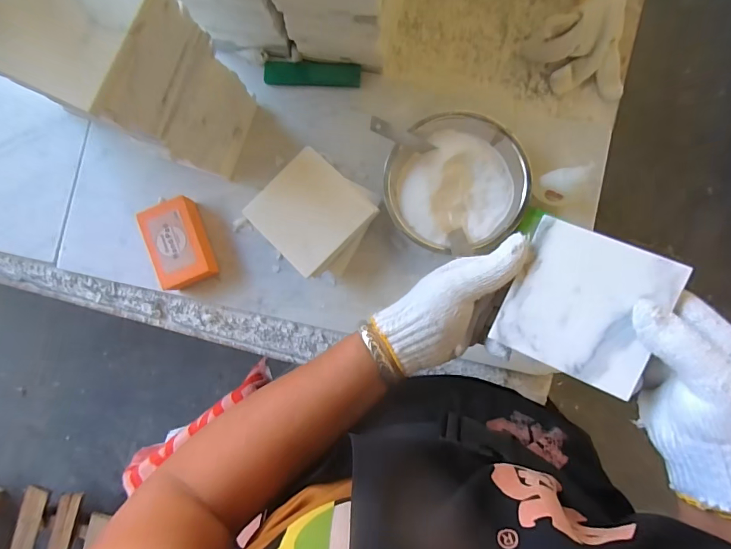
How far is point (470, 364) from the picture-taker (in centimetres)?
45.4

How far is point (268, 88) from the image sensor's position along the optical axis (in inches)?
18.54

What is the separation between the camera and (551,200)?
43.3cm

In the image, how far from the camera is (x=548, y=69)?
18.21 inches

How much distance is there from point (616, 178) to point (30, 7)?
1.550m

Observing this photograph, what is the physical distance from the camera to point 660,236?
1.277 meters

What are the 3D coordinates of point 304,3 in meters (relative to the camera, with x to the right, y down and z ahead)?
(-0.058, -0.255, 0.377)

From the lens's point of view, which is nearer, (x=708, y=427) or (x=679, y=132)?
(x=708, y=427)

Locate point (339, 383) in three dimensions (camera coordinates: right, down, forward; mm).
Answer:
(-20, 84, 308)

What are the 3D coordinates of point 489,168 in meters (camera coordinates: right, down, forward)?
(0.135, -0.116, 0.437)

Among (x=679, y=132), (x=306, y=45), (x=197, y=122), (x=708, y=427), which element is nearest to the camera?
(x=708, y=427)

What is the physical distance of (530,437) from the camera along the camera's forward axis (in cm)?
31.2

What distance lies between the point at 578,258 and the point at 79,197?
54.8 cm

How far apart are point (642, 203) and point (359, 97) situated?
1255mm

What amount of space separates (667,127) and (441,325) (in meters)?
1.458

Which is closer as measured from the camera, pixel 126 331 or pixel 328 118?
pixel 328 118

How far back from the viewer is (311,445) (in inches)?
12.02

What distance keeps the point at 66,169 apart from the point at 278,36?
30.2cm

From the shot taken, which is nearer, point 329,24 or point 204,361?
point 329,24

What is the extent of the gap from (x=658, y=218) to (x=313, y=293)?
4.320 ft

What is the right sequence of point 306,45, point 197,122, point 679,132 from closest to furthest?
1. point 197,122
2. point 306,45
3. point 679,132

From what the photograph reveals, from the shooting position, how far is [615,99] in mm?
462

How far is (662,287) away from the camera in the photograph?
0.891 feet
